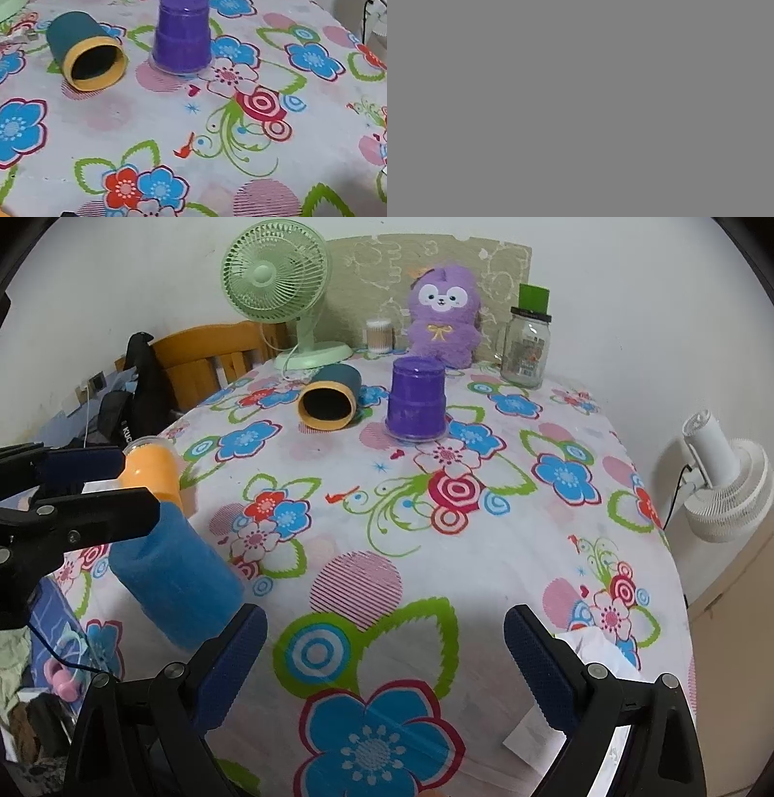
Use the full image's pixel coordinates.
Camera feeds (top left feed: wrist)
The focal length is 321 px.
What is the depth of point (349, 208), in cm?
23.6
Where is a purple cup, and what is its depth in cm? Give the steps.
Position in the image: (182, 32)
Edges: (154, 32), (211, 32)
Apparent size = 211 - 154 = 57 px
True size ~ 6.0 cm
Depth = focal length * true size / apparent size = 321 * 6.0 / 57 = 33.8 cm
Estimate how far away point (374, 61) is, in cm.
38.1
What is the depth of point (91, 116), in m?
0.312
